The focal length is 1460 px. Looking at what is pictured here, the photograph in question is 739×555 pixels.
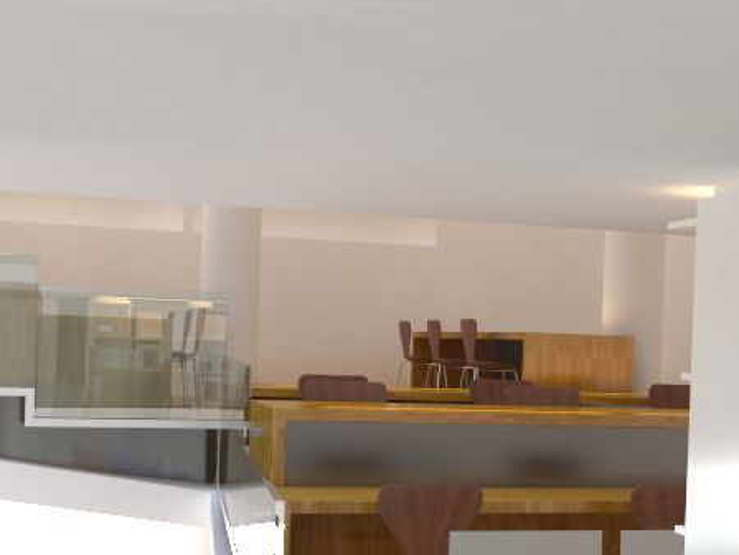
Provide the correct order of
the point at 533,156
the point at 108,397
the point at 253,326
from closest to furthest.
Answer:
1. the point at 533,156
2. the point at 108,397
3. the point at 253,326

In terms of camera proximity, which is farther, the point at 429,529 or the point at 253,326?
the point at 253,326

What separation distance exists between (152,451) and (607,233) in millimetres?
3485

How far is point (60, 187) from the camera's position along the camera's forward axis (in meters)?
3.76

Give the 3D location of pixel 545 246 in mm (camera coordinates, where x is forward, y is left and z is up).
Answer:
(13339, -1604, 282)

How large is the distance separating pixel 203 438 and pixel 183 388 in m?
0.43

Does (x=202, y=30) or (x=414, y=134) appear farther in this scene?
(x=414, y=134)

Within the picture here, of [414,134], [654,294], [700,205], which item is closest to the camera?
[414,134]

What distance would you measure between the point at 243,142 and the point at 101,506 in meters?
6.41

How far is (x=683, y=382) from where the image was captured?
1303cm

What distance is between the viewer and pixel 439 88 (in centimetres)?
205

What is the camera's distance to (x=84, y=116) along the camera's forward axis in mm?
2503

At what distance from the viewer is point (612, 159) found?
269cm

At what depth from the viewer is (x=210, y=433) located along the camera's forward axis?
9.26m

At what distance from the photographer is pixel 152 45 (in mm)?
1861

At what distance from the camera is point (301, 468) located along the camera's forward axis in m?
5.96

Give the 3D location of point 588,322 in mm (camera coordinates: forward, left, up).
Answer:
(13398, -2014, -414)

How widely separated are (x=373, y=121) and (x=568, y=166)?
577mm

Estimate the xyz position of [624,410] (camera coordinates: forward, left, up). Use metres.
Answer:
(6.76, -1.19, -0.62)

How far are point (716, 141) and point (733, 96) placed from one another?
426 mm

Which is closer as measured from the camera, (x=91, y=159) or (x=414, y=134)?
(x=414, y=134)

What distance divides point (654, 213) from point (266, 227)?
9.50m

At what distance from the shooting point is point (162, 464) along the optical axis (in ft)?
30.1
